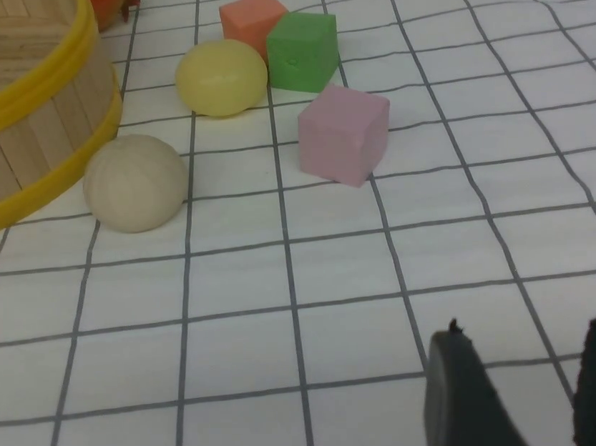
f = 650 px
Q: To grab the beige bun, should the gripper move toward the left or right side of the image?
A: left
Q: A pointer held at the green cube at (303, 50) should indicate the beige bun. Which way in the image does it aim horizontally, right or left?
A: left
